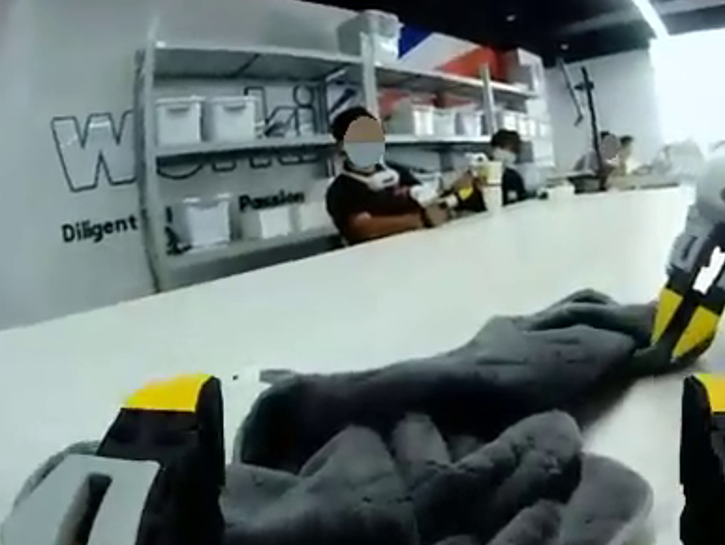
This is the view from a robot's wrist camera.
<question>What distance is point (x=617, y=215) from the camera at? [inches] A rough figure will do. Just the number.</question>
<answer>40</answer>
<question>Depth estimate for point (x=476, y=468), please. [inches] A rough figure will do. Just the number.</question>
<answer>6</answer>
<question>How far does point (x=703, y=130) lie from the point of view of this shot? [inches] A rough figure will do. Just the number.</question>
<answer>147</answer>
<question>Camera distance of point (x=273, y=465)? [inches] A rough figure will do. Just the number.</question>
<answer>9</answer>
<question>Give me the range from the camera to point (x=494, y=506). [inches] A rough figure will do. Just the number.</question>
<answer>6</answer>
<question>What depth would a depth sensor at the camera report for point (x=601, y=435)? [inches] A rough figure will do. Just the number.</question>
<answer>8</answer>
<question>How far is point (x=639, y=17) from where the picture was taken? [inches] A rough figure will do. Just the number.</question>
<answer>140</answer>
